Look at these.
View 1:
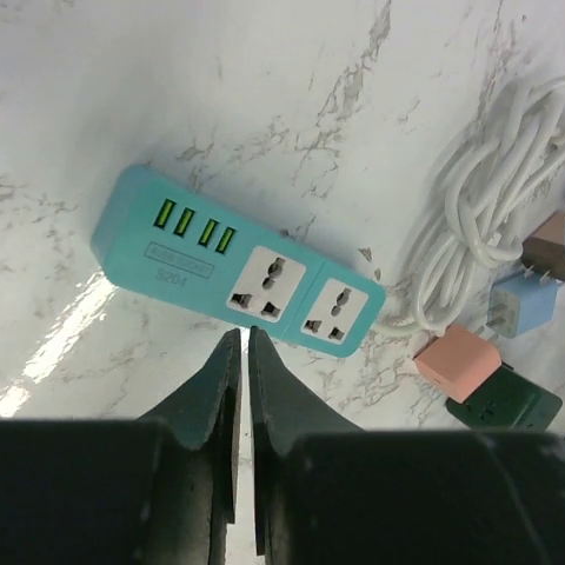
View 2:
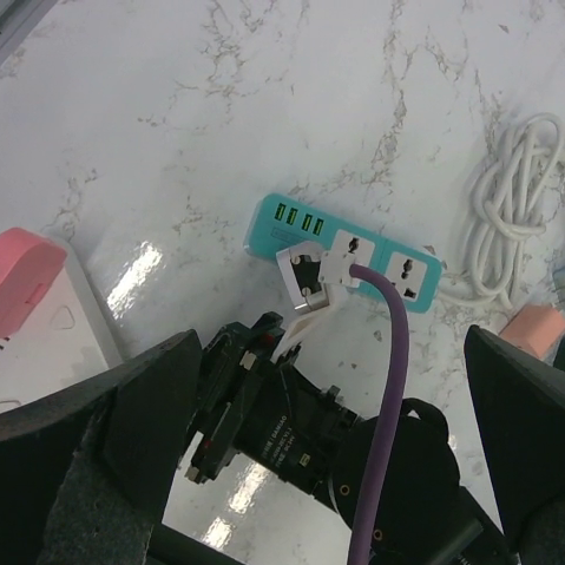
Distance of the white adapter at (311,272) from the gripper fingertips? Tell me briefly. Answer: roughly 0.123m
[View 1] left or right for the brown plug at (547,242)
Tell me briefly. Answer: Right!
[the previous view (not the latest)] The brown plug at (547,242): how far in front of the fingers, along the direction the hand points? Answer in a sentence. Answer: I'd say 0.163m.
